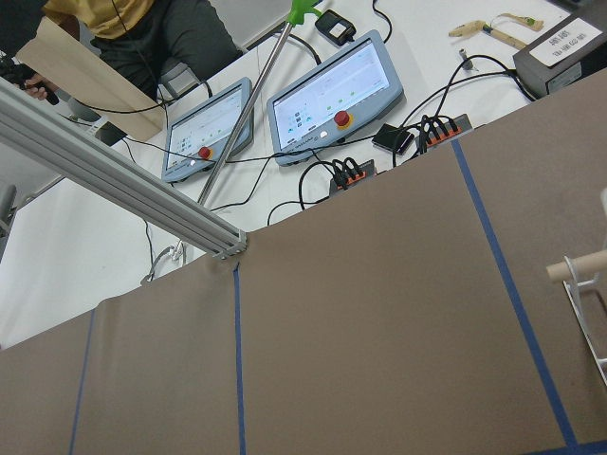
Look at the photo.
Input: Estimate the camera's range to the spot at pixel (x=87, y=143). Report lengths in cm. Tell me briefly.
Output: Around 53.2 cm.
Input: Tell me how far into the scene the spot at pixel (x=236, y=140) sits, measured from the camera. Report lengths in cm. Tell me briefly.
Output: Approximately 104.3 cm.
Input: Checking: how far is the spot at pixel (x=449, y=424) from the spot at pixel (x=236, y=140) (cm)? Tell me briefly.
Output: Approximately 77.5 cm.
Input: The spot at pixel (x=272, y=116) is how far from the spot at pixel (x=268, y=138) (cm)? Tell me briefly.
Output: Close to 5.4 cm.
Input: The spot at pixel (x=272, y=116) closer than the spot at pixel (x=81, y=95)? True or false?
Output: true
